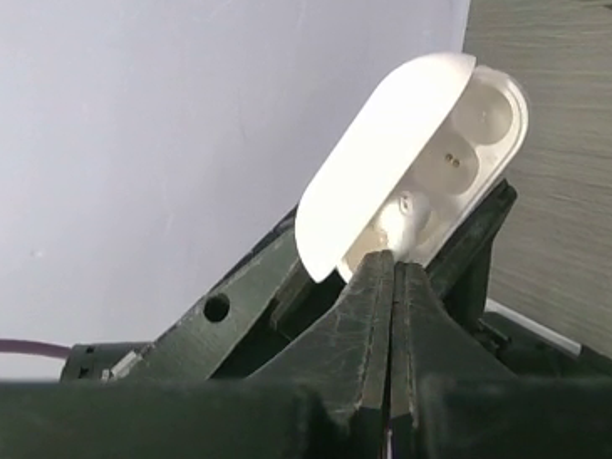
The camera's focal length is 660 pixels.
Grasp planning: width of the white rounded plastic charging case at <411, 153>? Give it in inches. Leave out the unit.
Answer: 1.4
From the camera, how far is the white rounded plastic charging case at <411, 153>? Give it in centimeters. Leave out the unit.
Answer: 14.4
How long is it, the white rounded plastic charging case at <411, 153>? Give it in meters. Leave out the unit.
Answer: 0.061
